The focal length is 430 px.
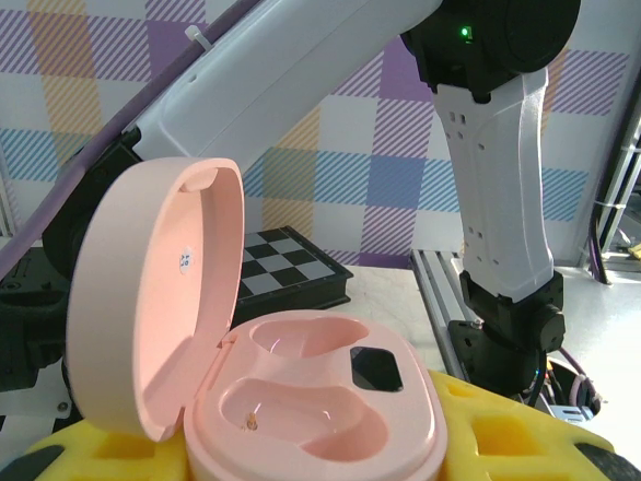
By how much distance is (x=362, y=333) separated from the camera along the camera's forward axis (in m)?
0.093

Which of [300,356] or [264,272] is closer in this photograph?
[300,356]

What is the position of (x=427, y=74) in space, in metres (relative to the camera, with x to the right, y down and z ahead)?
(0.074, -0.115, 0.297)

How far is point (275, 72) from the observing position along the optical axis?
20.8 centimetres

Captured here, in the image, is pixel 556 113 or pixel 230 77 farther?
pixel 556 113

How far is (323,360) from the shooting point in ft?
0.254

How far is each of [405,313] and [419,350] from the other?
75 millimetres

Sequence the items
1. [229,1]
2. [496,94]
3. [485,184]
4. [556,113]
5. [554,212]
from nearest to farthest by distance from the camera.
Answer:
[496,94] → [485,184] → [229,1] → [556,113] → [554,212]

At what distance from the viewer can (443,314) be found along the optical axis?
588mm

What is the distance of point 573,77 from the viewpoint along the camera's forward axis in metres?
0.631

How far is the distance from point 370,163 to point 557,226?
34.0cm

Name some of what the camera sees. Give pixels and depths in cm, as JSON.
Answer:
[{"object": "case", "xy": [319, 411], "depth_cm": 6.5}]

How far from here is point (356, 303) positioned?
0.592 metres

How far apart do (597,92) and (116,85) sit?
0.731 meters

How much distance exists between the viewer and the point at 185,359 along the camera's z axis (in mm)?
81

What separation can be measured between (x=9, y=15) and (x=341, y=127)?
519 mm

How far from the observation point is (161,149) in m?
0.193

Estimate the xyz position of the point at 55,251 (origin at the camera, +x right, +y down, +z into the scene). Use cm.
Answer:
(-12.1, 0.5, 19.2)
